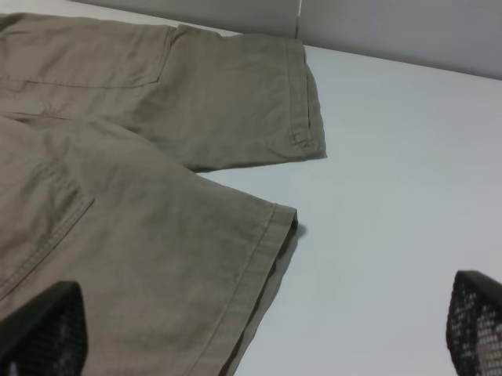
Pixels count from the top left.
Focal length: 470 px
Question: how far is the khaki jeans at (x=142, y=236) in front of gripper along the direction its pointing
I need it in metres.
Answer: about 0.281 metres

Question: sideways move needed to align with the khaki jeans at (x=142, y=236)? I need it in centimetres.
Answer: 10.0 centimetres to the left

